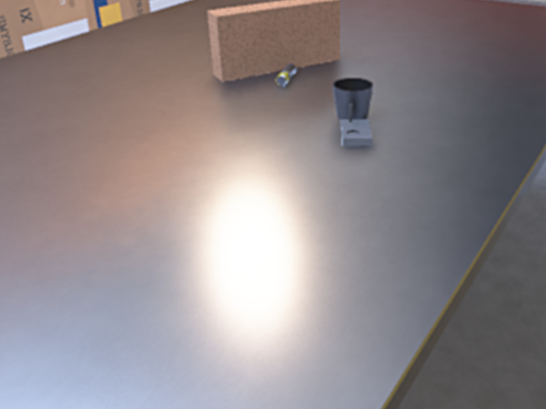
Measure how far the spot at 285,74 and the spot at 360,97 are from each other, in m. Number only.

0.205

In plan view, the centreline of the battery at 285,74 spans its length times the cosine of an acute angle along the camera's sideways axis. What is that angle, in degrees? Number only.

74

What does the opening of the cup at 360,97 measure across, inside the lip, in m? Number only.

0.056

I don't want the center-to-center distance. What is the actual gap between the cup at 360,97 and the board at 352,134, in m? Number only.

0.016

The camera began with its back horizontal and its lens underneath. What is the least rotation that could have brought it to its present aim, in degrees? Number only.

59

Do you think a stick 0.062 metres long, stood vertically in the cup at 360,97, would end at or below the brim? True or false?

false

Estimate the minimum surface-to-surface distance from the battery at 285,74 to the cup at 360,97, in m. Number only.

0.138

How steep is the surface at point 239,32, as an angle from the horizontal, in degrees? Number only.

90

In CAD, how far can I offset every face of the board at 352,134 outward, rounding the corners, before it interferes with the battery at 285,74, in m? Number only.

0.189

